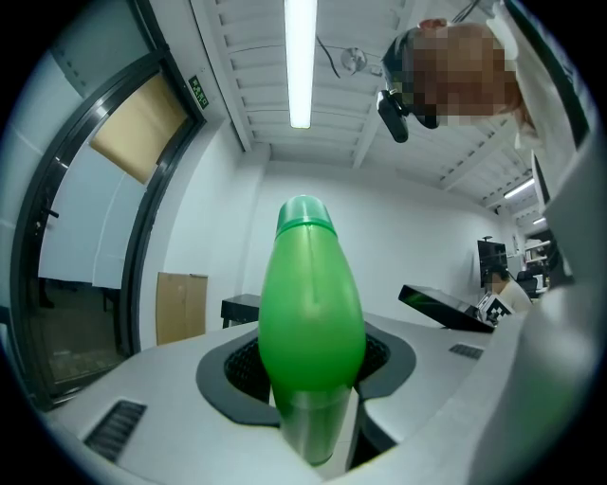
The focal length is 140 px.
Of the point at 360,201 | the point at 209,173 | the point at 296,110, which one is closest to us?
the point at 296,110

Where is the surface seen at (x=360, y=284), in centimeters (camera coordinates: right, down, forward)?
(62.5, 49.2, 150.4)

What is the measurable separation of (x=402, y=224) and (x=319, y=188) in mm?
1204

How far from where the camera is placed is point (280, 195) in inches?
69.38

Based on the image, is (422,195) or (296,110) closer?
(296,110)

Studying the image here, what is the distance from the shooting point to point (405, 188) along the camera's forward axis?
1.810m

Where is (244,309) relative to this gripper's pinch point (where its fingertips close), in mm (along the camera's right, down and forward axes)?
(-470, 471, 876)

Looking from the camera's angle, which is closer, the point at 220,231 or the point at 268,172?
the point at 220,231

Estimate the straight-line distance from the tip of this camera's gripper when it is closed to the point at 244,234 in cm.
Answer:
148.0

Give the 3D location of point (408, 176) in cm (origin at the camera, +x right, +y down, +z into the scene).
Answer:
(164.3, -102.3, 187.8)

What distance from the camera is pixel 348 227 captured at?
1.658 meters

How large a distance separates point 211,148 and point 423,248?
272.0 cm

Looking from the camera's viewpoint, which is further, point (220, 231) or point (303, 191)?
point (303, 191)

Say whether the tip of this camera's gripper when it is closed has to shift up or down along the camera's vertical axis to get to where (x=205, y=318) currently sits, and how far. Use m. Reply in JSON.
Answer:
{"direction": "down", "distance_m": 0.741}

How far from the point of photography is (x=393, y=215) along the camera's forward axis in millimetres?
1701

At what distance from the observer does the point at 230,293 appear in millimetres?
1282

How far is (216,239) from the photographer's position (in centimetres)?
139.5

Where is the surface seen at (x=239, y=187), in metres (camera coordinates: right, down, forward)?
(-0.784, -0.647, 1.576)

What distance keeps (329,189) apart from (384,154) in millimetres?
1025

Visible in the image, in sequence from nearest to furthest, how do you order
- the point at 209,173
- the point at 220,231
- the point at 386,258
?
the point at 209,173, the point at 220,231, the point at 386,258

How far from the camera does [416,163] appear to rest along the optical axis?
5.639 ft

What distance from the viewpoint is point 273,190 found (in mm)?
1780

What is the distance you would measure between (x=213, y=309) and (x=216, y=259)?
51.9 centimetres

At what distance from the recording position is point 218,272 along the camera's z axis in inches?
51.87

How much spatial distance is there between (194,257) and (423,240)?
2652 millimetres

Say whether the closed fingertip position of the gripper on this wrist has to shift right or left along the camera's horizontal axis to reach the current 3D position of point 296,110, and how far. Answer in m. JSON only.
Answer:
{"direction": "left", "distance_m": 0.081}

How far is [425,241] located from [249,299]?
2.247 meters
